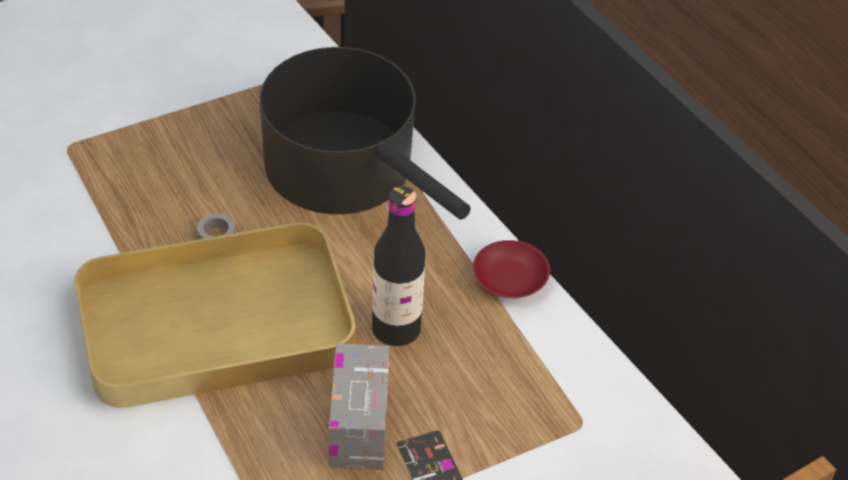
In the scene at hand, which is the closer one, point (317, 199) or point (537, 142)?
point (317, 199)

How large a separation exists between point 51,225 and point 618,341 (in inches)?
34.20

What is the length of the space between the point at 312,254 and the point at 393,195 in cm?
27.2

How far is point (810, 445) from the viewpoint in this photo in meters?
2.184

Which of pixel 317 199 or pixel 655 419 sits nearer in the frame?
pixel 655 419

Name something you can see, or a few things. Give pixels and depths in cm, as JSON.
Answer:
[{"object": "tray", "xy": [212, 314], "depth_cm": 204.5}, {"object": "bottle", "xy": [398, 273], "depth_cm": 192.9}]

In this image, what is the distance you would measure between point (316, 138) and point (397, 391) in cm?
43.5

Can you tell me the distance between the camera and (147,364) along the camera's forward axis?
6.525 feet

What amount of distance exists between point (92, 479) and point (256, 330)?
27.6 centimetres

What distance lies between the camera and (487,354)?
2024 mm

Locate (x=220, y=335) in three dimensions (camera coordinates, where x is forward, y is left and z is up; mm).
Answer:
(2023, 245, -115)

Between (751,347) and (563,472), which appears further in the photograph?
(751,347)

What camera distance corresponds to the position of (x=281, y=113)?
2246 millimetres

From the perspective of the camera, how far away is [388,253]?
1919 mm

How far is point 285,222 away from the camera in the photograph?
7.077 ft

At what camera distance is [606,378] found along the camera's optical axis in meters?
2.009

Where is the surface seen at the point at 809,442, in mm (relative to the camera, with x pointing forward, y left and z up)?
(2183, -501, -263)

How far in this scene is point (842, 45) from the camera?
11.921 feet
